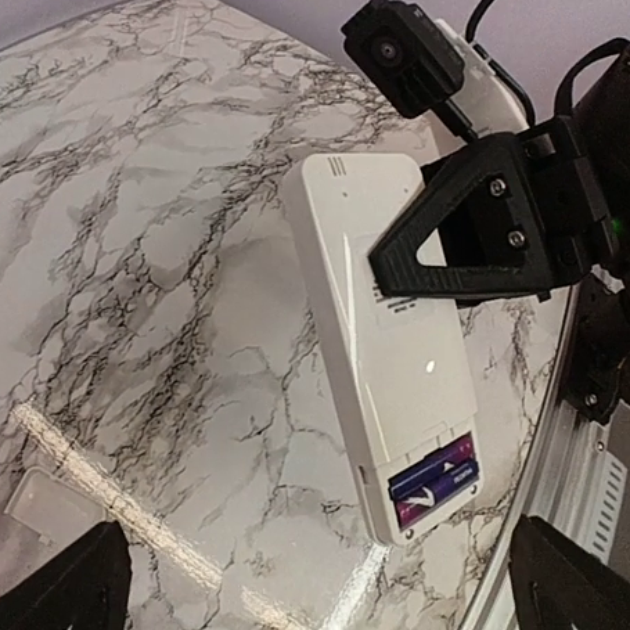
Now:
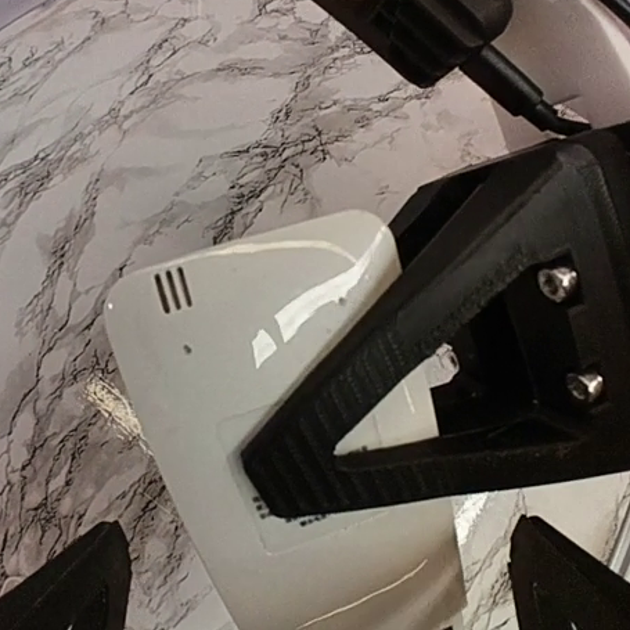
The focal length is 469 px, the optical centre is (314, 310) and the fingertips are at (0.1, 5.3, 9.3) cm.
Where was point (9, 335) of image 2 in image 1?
[42, 279]
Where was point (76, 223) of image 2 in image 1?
[102, 202]
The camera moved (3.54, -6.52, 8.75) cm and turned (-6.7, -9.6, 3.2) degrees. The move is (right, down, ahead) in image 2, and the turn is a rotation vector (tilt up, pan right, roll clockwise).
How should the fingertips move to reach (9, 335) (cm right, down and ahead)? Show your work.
In image 1: (42, 279)
Lens distortion: too large to triangulate
Estimated depth ≈ 24.0 cm
Right of the camera ≈ -18.4 cm
Down from the camera ≈ 1.5 cm
Offset = (right, down, depth) − fingertips = (-18.4, 1.5, 24.0) − (0.1, 5.3, 9.3) = (-18.5, -3.8, 14.7) cm
Would the fingertips close on that exact spot? no
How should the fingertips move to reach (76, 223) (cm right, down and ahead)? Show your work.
In image 1: (102, 202)
Lens distortion: large, but it has little effect on this depth
Corrected for the turn = (102, 202) rotated by (6.7, 9.6, -3.2) degrees = (179, 160)
Shift in x = 179 − 76 = 103 px
Pixels from centre = 179 − 314 = -135 px
Depth = (focal length × move right − pixels from centre × move ahead) ÷ shift = (469 × 3.54 − (-135) × 8.75) ÷ 103 = (1660.26 − (-1181.25)) ÷ 103 = 2841.51 ÷ 103 = 27.6 cm
Right of the camera ≈ -15.6 cm
Down from the camera ≈ -5.7 cm
Offset = (right, down, depth) − fingertips = (-15.6, -5.7, 27.6) − (0.1, 5.3, 9.3) = (-15.7, -11.0, 18.3) cm
Would the fingertips close on that exact spot? no
